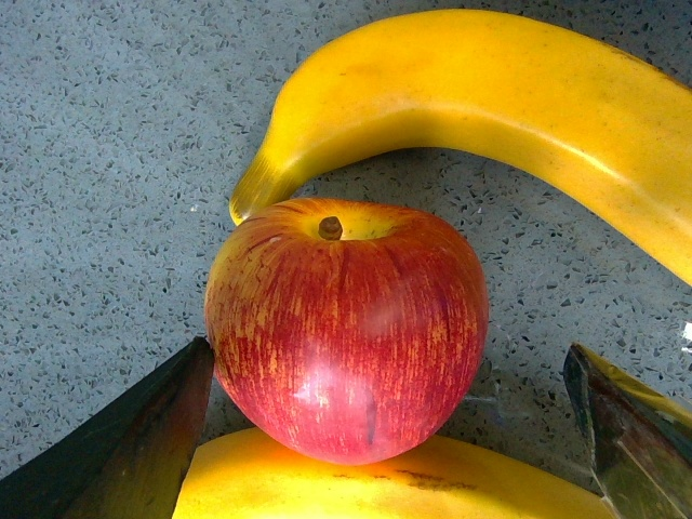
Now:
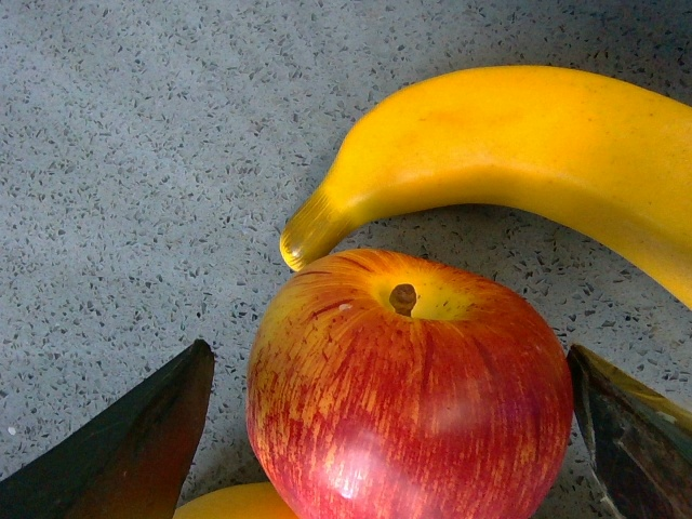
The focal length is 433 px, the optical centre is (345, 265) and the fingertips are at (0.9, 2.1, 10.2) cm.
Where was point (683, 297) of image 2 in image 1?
[596, 209]
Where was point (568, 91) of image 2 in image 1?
[471, 31]
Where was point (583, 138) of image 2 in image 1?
[488, 74]
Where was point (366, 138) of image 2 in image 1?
[294, 99]
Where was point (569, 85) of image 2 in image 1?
[471, 26]
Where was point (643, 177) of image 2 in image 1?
[543, 104]
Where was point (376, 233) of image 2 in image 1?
[321, 188]
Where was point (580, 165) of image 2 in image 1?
[488, 99]
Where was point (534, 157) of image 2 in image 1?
[448, 96]
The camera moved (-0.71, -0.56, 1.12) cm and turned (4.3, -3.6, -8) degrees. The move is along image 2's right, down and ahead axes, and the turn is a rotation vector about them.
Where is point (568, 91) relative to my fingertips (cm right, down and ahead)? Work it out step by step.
Same point in image 1: (471, 31)
Lens distortion: small
Without the rotation = (471, 31) rotated by (-4.3, 3.6, 8) degrees = (525, 88)
Parallax in x = 525 − 568 = -43 px
Pixels from centre = 525 − 345 = 180 px
Depth = (focal length × move right − pixels from centre × move ahead) / parallax = (433 × (-0.71) − 180 × 1.12) / (-43) = (-307.43 − 201.6) / (-43) = -509.03 / (-43) = 11.8 cm
Right of the camera = (x − centre x) × depth / focal length = (568 − 345) × 11.8 / 433 = 6.1 cm
Down from the camera = (y − centre y) × depth / focal length = (91 − 265) × 11.8 / 433 = -4.7 cm
From the fingertips = (right, down, depth) − fingertips = (6.1, -4.7, 11.8) − (0.9, 2.1, 10.2) = (5.2, -6.8, 1.6) cm
Between the fingers? no
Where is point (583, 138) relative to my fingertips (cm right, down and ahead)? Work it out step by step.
Same point in image 1: (488, 74)
Lens distortion: small
Without the rotation = (488, 74) rotated by (-4.3, 3.6, 8) degrees = (537, 131)
Parallax in x = 537 − 583 = -46 px
Pixels from centre = 537 − 345 = 192 px
Depth = (focal length × move right − pixels from centre × move ahead) / parallax = (433 × (-0.71) − 192 × 1.12) / (-46) = (-307.43 − 215.04) / (-46) = -522.47 / (-46) = 11.4 cm
Right of the camera = (x − centre x) × depth / focal length = (583 − 345) × 11.4 / 433 = 6.3 cm
Down from the camera = (y − centre y) × depth / focal length = (138 − 265) × 11.4 / 433 = -3.3 cm
From the fingertips = (right, down, depth) − fingertips = (6.3, -3.3, 11.4) − (0.9, 2.1, 10.2) = (5.4, -5.4, 1.2) cm
Between the fingers? no
